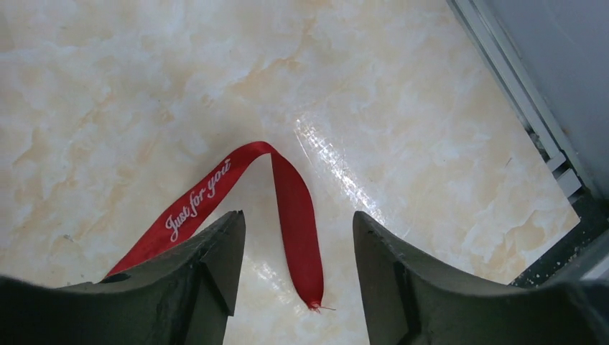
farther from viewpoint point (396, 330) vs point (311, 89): point (311, 89)
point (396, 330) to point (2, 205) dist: 9.8 in
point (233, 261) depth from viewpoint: 5.1 in
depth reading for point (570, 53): 9.2 in
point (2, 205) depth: 7.8 in
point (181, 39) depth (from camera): 8.0 in
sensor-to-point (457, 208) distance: 9.6 in
